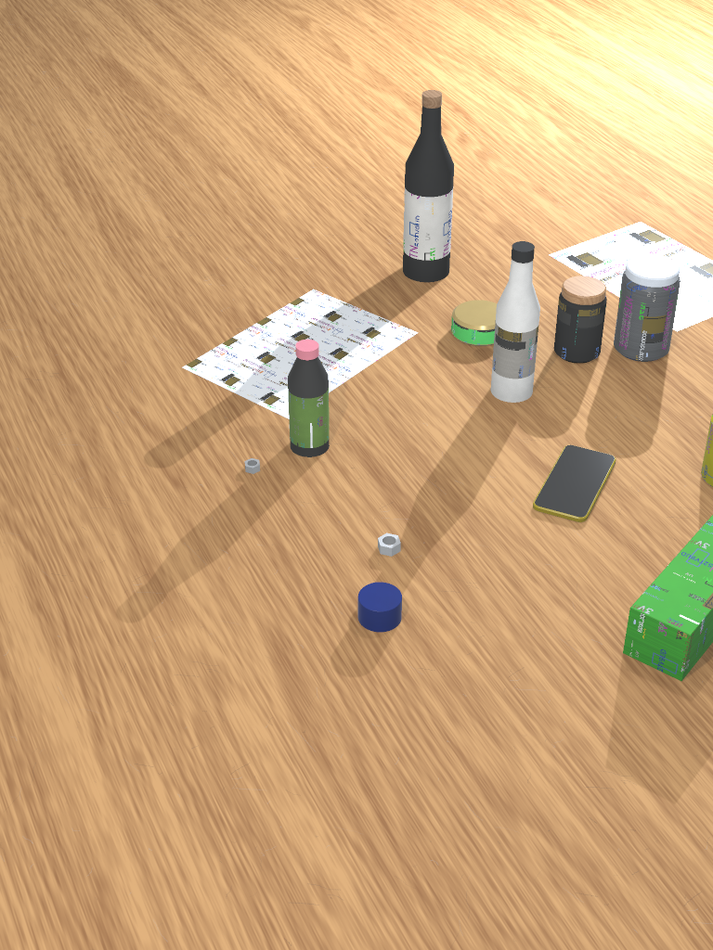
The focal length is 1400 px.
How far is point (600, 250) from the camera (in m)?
2.344
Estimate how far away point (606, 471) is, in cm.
184.4
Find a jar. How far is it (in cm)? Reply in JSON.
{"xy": [647, 307], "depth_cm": 201.0}
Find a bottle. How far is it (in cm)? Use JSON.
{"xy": [516, 330], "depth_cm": 191.5}
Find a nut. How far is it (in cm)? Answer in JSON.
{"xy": [389, 545], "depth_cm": 171.6}
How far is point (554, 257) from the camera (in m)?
2.326
